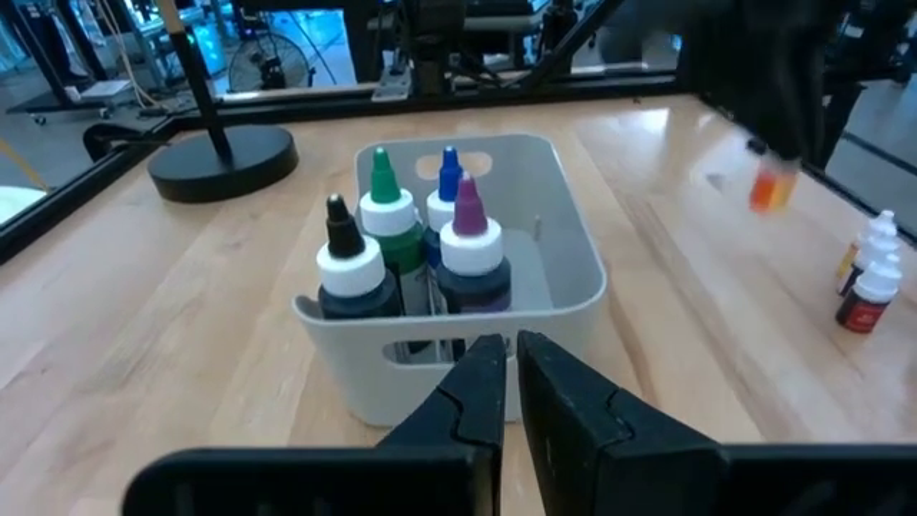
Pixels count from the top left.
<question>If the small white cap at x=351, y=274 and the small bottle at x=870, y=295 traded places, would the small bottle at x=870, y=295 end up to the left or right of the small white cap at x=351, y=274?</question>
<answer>left</answer>
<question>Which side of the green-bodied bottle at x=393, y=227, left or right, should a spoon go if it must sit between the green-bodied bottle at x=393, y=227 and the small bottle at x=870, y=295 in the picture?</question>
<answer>right</answer>
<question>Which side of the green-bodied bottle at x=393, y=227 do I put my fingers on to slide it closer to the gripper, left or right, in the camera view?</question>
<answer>left</answer>
